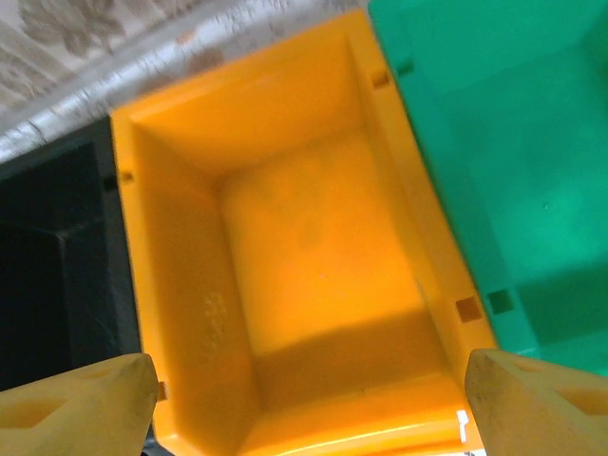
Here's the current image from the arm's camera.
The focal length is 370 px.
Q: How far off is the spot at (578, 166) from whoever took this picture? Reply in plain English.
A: About 7.4 inches from the camera.
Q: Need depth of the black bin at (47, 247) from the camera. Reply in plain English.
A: It's 9.6 inches away.
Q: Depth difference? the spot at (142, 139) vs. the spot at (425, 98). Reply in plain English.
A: Depth difference is 1.4 inches.
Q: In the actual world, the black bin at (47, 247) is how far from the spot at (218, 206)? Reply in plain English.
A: approx 4.8 inches
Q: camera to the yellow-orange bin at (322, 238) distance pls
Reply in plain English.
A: Maybe 8.3 inches.
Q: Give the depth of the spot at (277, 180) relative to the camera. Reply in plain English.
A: Roughly 8.8 inches from the viewpoint.
